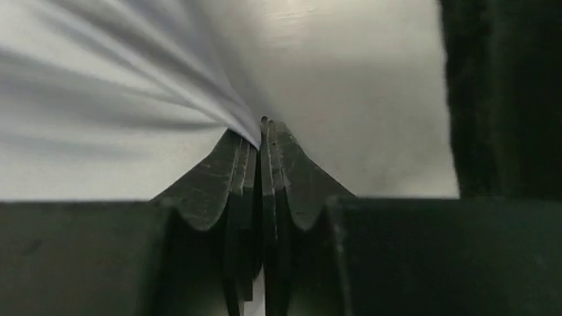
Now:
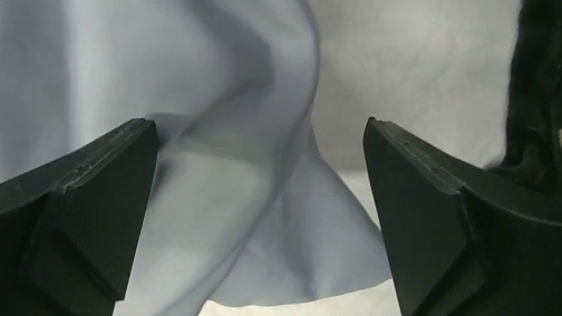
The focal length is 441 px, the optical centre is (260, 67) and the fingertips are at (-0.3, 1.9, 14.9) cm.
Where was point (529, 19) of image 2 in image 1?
[456, 102]
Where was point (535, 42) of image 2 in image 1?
[465, 122]
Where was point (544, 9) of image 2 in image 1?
[465, 95]
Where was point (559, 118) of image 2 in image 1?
[497, 193]
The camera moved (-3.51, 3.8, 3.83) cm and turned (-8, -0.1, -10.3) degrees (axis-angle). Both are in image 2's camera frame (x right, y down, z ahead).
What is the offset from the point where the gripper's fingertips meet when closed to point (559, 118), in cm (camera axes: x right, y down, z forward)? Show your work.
In image 1: (497, 193)
Lens distortion: small
Without the rotation = (497, 193) rotated by (8, 0.1, 10.3) degrees = (470, 167)
Shift in x = 470 - 559 = -89 px
Pixels from centre = 470 - 260 = 210 px
Depth = (focal length · move right - pixels from centre · move ahead) / shift = (441 · (-3.51) - 210 · 3.83) / (-89) = (-1547.91 - 804.3) / (-89) = -2352.21 / (-89) = 26.4 cm
Right of the camera ≈ 18.1 cm
Down from the camera ≈ 3.1 cm
From the fingertips = (right, down, depth) - fingertips = (18.1, 3.1, 26.4) - (-0.3, 1.9, 14.9) = (18.4, 1.2, 11.5) cm
Between the fingers? no
